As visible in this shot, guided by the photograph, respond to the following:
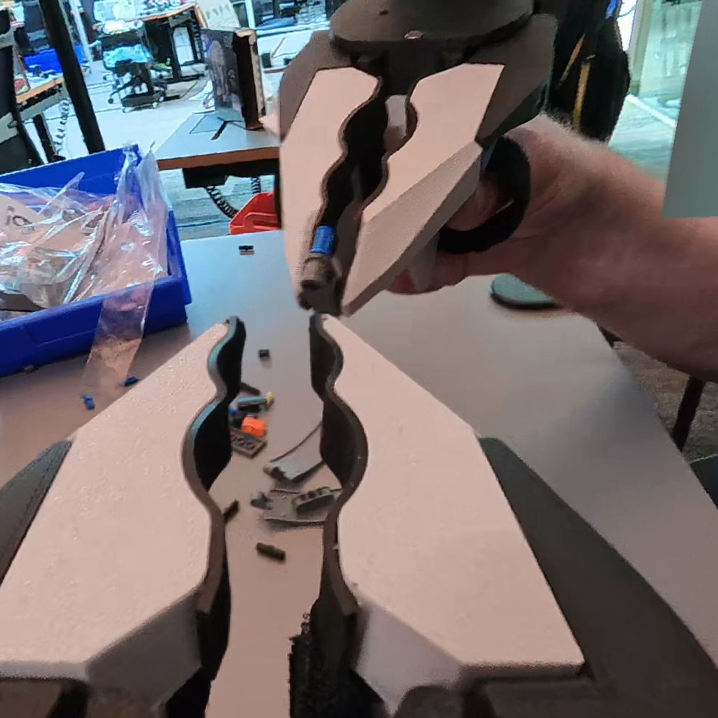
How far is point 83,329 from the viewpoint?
469 mm

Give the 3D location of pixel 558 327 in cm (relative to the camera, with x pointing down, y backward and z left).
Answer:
(-2.2, -47.7, -14.6)

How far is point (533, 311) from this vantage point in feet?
1.634

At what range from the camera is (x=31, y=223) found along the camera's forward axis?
0.532 metres

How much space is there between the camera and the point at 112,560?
6.9 centimetres

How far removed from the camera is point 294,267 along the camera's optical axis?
0.163 m

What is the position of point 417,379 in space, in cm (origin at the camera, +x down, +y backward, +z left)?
(1.7, -43.2, -3.7)

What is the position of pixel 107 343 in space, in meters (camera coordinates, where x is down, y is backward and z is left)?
(-0.011, -0.454, 0.207)

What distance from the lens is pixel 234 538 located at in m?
0.320

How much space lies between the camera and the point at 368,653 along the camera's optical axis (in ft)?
0.226

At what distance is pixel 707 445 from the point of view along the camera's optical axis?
151.5cm

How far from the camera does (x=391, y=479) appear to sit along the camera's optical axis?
87 millimetres
